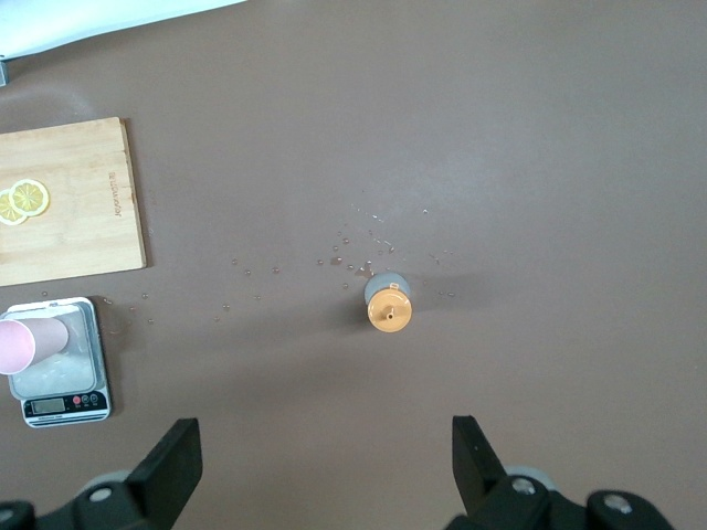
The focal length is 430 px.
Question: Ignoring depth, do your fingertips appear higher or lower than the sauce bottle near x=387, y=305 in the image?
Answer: In the image, the fingertips appear lower than the sauce bottle near x=387, y=305.

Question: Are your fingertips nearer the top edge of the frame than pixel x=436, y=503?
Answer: Yes.

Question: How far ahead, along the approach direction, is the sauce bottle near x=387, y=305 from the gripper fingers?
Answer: About 0.349 metres, forward only.

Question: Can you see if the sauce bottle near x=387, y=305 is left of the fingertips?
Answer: no

